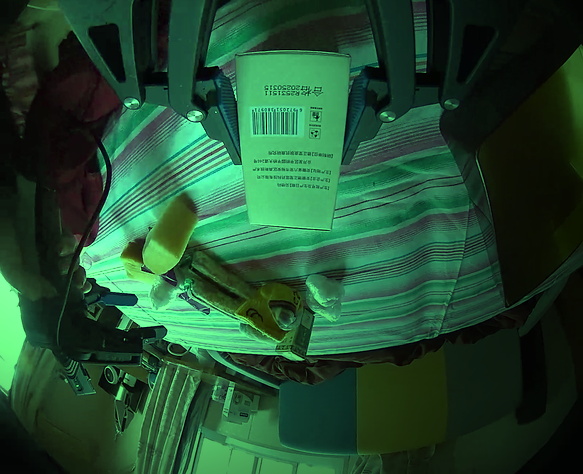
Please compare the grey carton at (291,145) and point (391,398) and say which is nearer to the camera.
grey carton at (291,145)
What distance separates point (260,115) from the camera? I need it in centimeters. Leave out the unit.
9.0
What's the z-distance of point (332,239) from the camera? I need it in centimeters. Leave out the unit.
21.0
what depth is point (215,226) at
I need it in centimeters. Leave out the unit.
22.3
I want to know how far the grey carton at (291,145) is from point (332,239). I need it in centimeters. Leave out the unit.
13.0
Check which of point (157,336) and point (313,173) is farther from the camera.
point (157,336)
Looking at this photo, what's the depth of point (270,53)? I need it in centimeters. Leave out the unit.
7.2
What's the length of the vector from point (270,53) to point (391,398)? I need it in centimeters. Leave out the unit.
102.9
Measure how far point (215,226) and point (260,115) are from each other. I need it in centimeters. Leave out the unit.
15.8
